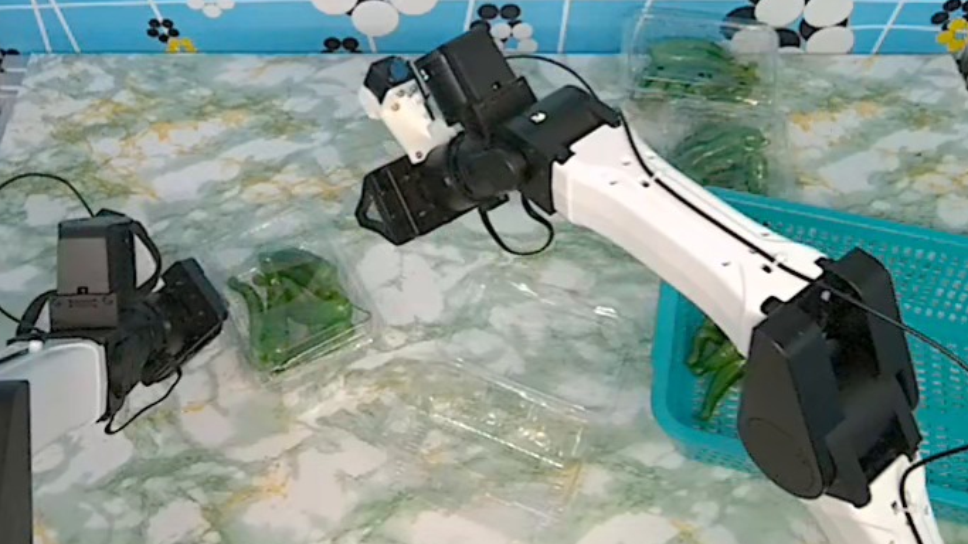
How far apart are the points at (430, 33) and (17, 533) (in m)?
0.828
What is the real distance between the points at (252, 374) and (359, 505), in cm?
14.5
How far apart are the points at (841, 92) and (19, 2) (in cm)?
95.0
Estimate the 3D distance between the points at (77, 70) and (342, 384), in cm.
52.0
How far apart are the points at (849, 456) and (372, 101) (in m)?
0.461
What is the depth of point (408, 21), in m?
1.234
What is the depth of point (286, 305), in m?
0.986
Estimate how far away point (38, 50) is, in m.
1.249
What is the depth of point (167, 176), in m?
1.128
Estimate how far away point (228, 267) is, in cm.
104.9
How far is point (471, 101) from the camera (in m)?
0.777
